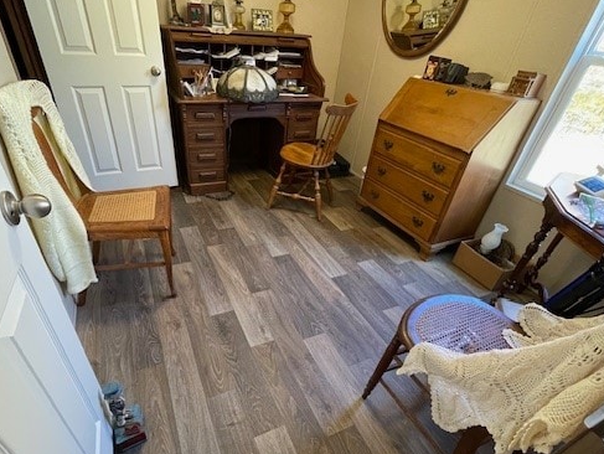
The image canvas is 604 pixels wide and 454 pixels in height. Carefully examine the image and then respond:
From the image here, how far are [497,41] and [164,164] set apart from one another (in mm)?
2471

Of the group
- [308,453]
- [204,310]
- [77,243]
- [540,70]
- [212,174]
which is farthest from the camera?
[212,174]

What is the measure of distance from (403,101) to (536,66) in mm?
717

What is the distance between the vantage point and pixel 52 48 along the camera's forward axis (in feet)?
6.40

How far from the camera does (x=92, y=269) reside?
4.74 feet

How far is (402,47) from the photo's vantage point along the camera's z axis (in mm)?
2770

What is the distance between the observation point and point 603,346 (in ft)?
1.72

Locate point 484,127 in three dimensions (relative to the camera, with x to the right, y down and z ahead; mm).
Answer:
(1009, -550, 1942)

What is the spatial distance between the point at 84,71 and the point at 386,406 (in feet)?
8.75

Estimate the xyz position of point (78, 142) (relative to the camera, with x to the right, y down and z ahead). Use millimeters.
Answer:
(-1643, -614, 2210)

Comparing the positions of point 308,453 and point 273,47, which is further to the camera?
point 273,47

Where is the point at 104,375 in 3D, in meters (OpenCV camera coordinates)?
(-0.86, 0.64, 1.24)

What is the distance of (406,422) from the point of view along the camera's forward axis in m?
1.27

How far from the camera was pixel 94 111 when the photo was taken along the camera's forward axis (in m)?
2.18

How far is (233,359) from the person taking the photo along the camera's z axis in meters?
1.40

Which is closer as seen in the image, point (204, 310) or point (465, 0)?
point (204, 310)

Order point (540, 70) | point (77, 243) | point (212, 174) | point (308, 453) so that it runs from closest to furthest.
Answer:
point (308, 453) < point (77, 243) < point (540, 70) < point (212, 174)

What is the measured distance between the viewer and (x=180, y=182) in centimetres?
286

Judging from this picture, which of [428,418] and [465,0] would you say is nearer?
[428,418]

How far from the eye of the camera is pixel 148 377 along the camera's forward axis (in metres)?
1.26

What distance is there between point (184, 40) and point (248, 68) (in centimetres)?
54

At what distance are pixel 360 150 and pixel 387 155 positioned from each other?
0.99m

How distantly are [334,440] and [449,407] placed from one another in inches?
20.4
